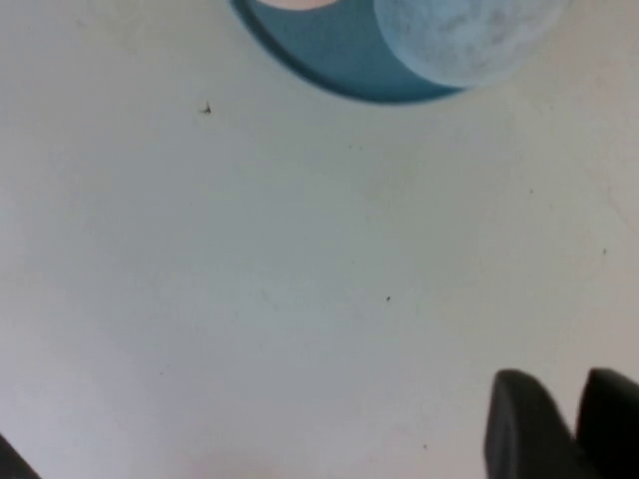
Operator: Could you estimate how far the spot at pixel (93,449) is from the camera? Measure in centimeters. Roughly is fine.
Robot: 32
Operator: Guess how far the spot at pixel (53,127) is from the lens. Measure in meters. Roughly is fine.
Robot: 0.29
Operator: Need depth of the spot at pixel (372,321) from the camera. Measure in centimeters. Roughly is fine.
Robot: 32
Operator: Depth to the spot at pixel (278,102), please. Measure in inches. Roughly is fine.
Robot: 12
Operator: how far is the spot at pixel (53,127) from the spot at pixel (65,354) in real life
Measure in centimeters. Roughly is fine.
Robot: 11
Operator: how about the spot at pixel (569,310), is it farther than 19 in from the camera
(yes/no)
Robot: No
